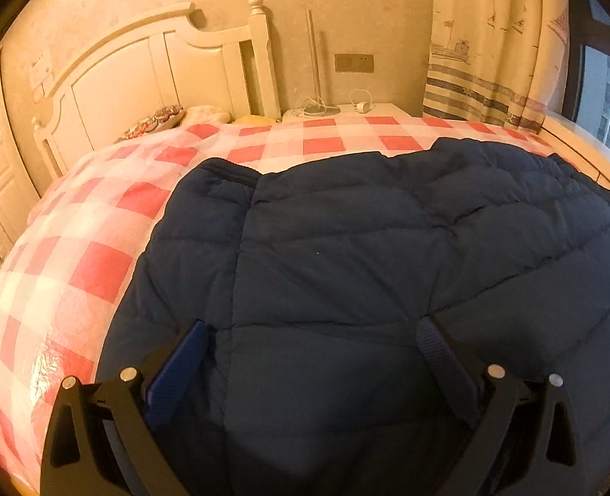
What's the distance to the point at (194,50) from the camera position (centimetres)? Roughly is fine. 73 centimetres.
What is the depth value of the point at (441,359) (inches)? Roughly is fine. 3 inches.
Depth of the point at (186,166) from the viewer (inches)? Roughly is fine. 13 inches.
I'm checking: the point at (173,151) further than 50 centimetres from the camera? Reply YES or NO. NO.
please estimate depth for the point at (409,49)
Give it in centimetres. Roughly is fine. 79 centimetres.
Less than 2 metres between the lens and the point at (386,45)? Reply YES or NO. YES.
